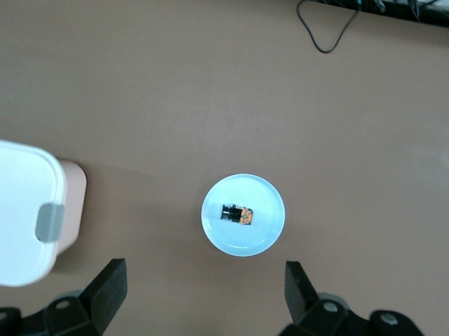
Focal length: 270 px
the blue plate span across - 18 centimetres
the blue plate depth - 61 centimetres
